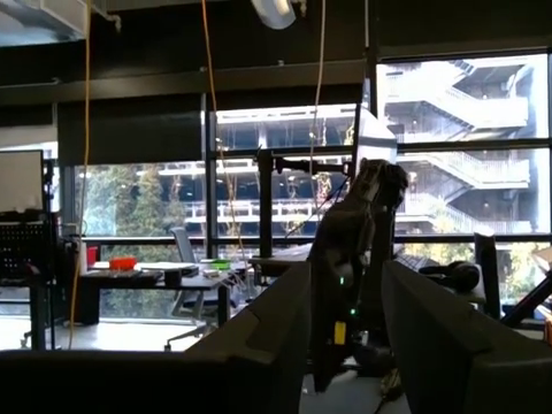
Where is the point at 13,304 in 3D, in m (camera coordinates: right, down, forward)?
(-2.315, 0.863, 3.488)

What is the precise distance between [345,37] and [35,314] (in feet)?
10.337

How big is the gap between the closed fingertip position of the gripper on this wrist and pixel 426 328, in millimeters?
38

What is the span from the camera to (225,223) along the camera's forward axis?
345.5cm

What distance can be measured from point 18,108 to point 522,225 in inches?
186.72

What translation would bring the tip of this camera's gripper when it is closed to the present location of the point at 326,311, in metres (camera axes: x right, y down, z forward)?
(0.047, 0.118, 0.381)

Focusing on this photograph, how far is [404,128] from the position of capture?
323.1cm

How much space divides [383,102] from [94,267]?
2625mm

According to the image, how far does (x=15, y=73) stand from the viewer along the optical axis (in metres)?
3.705

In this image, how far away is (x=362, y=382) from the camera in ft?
2.158

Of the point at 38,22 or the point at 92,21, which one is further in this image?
the point at 92,21

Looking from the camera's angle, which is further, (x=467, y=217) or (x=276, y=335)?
(x=467, y=217)

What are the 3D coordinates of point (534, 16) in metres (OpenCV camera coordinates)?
(2.161, -1.598, 2.916)

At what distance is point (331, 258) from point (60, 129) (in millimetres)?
3898

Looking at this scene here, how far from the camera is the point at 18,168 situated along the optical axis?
3425mm

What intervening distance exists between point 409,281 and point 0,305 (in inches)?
173.31

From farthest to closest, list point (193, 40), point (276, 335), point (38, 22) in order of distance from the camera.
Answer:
point (193, 40) → point (38, 22) → point (276, 335)

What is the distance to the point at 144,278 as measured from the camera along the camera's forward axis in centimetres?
219.8

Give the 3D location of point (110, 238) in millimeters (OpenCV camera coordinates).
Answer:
(-1532, 297, 3623)

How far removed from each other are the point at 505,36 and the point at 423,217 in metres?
1.679

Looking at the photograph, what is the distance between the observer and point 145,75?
11.594 feet

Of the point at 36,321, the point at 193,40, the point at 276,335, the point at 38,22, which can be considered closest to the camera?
the point at 276,335

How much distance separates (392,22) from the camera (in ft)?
10.319

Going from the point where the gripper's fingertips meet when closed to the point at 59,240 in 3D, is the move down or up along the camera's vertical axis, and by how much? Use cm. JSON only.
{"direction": "down", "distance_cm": 17.6}

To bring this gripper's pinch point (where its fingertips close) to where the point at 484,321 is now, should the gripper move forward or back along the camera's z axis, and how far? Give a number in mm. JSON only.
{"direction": "back", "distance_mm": 43}

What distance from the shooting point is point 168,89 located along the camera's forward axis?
3494 mm
